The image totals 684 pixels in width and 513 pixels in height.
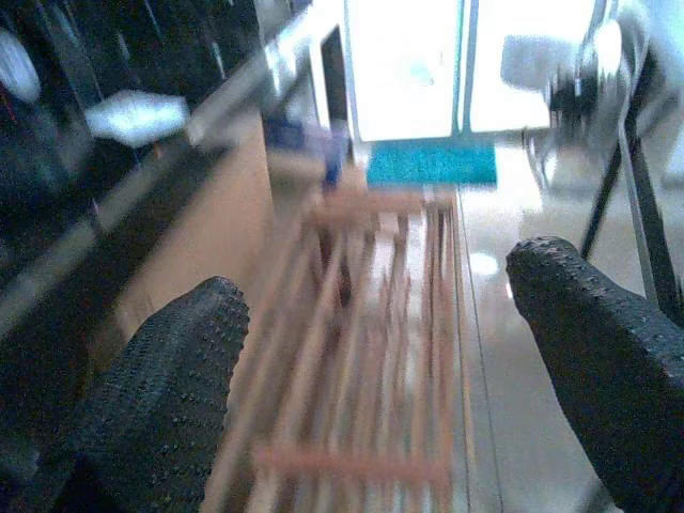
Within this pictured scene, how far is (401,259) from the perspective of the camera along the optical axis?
1.956 feet

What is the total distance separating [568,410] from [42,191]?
1.127ft

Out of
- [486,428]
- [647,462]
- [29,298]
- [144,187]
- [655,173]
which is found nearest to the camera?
[647,462]

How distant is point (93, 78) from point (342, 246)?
13.89 inches

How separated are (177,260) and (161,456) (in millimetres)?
407

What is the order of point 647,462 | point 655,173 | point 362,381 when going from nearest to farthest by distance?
point 647,462 < point 362,381 < point 655,173

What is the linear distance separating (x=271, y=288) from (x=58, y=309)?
300mm

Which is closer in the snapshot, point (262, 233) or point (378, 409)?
point (378, 409)

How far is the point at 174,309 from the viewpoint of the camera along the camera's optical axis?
0.079 m

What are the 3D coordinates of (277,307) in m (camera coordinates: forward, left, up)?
(0.542, 0.082, -0.064)

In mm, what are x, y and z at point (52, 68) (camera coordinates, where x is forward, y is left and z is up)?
(402, 268, 173)

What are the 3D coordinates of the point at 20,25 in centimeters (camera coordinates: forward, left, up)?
(38.7, 28.5, 20.4)

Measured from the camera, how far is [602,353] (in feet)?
0.223

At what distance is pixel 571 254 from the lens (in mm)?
83

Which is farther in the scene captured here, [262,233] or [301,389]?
[262,233]

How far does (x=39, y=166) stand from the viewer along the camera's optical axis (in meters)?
0.298

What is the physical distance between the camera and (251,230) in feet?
2.192

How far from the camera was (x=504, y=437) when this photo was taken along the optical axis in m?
0.835

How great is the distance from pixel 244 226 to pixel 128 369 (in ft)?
1.916

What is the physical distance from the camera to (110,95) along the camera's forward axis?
1.502 ft

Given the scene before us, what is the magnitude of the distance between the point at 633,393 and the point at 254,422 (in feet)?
1.361

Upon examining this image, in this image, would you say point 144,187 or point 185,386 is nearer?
point 185,386

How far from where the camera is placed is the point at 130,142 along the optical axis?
387mm
